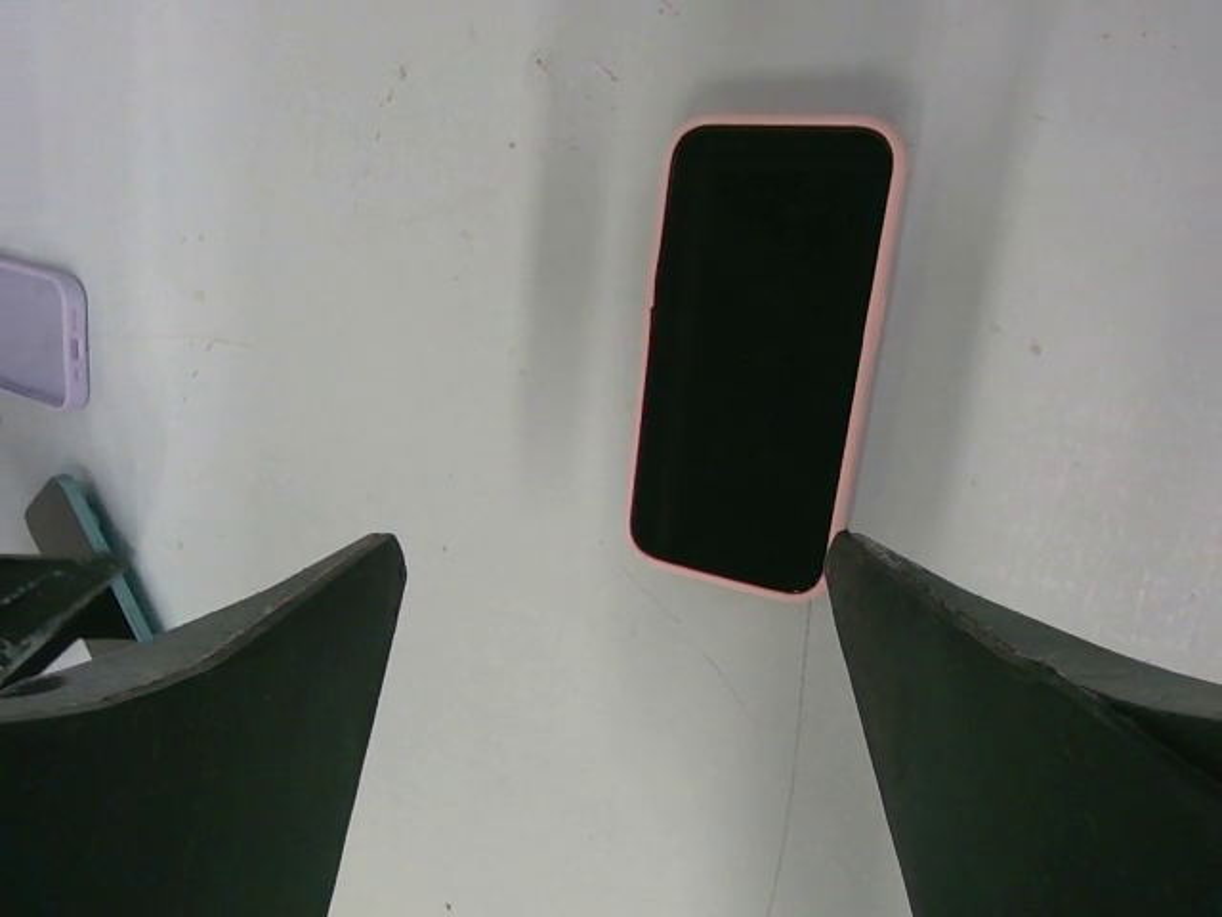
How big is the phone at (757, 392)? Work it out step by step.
Actual span: about 14.8 cm
Endpoints: (734, 583), (792, 118)
Apparent span = sqrt((792 - 734)^2 + (583 - 118)^2) = 469 px
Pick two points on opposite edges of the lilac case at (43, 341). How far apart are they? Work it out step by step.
Actual span: about 7.6 cm
Endpoints: (43, 268), (43, 404)
Apparent span = 404 - 268 = 136 px
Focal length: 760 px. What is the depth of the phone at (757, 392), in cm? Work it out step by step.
Distance = focal length * actual span / apparent span = 760 * 14.8 / 469 = 24.0 cm
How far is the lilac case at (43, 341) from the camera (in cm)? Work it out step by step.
Distance = focal length * actual span / apparent span = 760 * 7.6 / 136 = 42.5 cm
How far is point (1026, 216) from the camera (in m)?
0.211
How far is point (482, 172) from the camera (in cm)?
28.6
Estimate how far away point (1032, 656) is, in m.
0.084
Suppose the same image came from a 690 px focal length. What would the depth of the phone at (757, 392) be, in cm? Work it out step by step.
Distance = focal length * actual span / apparent span = 690 * 14.8 / 469 = 21.8 cm
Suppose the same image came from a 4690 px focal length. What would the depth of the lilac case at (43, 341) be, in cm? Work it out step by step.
Distance = focal length * actual span / apparent span = 4690 * 7.6 / 136 = 262.1 cm
